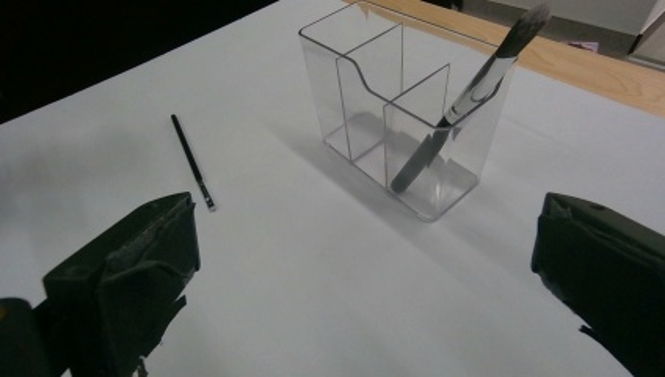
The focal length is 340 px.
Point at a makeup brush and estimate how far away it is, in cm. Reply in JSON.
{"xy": [479, 91], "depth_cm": 17.6}
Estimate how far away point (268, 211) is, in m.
0.264
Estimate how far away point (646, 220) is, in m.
0.215
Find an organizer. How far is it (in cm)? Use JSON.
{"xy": [394, 66], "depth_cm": 24.8}
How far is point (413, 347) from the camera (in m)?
0.187
